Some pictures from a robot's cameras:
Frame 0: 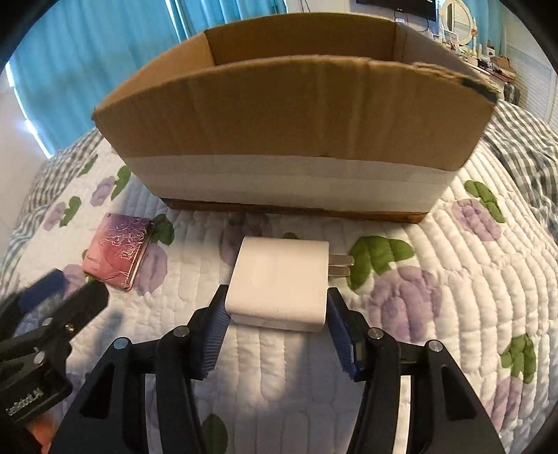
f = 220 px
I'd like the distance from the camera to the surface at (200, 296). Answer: Estimated at 13.4 cm.
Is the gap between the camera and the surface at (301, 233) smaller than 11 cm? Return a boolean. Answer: False
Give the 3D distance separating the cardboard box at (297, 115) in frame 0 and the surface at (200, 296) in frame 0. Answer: I get 12.2 cm.
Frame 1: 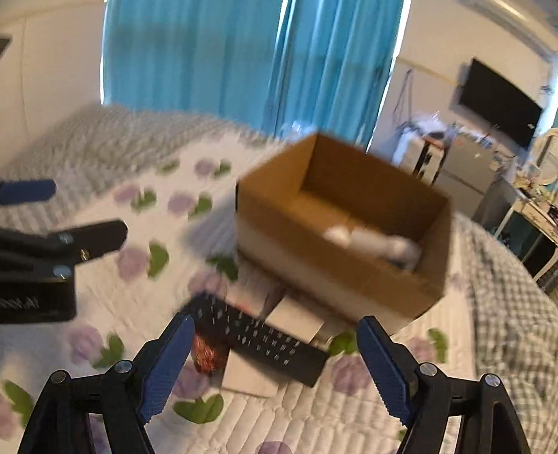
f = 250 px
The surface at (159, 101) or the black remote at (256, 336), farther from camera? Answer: The surface at (159, 101) is further away.
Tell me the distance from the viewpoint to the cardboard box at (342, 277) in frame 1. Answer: Around 21.9 cm.
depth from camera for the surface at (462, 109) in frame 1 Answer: 138.7 cm from the camera.
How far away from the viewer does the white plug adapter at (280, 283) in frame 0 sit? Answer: That's 10.7 cm.
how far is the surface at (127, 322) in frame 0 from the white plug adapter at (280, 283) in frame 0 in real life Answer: ~13.4 cm
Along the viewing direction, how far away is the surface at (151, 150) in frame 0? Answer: 10.0 cm from the camera.
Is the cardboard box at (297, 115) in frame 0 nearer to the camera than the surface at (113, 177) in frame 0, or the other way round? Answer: That's the cardboard box at (297, 115) in frame 0.
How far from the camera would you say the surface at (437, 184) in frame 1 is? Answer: The surface at (437, 184) in frame 1 sits about 146.4 cm away.
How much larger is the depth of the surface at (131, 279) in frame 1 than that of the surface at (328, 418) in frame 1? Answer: 6.7 cm farther.
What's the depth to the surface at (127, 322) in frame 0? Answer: 13.1 cm or so.
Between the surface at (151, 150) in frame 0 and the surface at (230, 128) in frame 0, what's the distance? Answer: 5.5 cm or so.
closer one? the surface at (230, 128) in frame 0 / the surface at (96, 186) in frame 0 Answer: Pretty sure it's the surface at (230, 128) in frame 0.
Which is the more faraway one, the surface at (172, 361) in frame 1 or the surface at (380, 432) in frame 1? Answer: The more distant is the surface at (380, 432) in frame 1.
